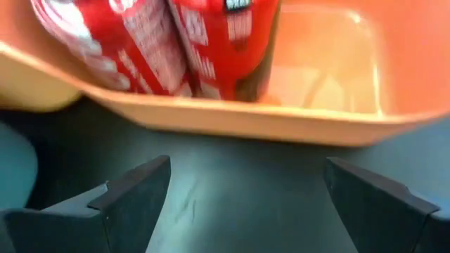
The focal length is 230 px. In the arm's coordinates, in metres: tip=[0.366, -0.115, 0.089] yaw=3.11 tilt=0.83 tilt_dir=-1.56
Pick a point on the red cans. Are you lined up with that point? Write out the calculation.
Red cans: pixel (176, 42)
Spot straight below the gripper: (245, 198)
Gap right in the image ≈ -0.044 m
Gap up in the image ≈ 0.084 m
Image right, in the arm's axes = (cos(yaw), sin(yaw)) = (cos(3.11), sin(3.11)) = (-1.000, 0.032)
Image up, in the arm's axes = (-sin(yaw), cos(yaw)) = (-0.032, -1.000)
Move = gap right × image right + gap up × image up = -0.044 × (-1.000, 0.032) + 0.084 × (-0.032, -1.000) = (0.041, -0.085) m
New position = tip + move = (0.366, -0.115) + (0.041, -0.085) = (0.407, -0.200) m
Length of the move = √(0.041² + (-0.085)²) = 0.094 m
Lined up (within 0.02 m)? 0.094 ≥ 0.02, so no
